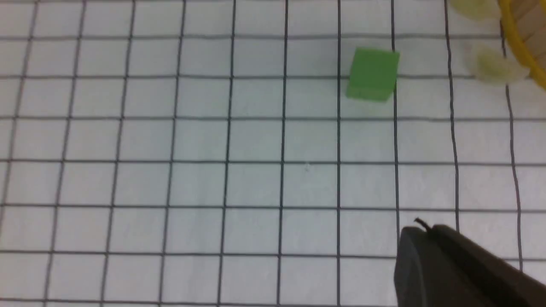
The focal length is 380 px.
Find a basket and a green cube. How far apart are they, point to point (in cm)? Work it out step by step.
Basket: at (522, 33), depth ≈ 31.9 cm
Green cube: at (374, 68), depth ≈ 31.3 cm
Difference in the image plane ≈ 12.8 cm
Depth difference = 31.9 - 31.3 = 0.6 cm
Straight-line distance = √(difference in the image plane² + depth difference²) = √(12.8² + 0.6²) = 12.8 cm
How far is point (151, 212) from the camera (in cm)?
33.3
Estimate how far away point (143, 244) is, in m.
0.328
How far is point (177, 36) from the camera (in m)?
0.365
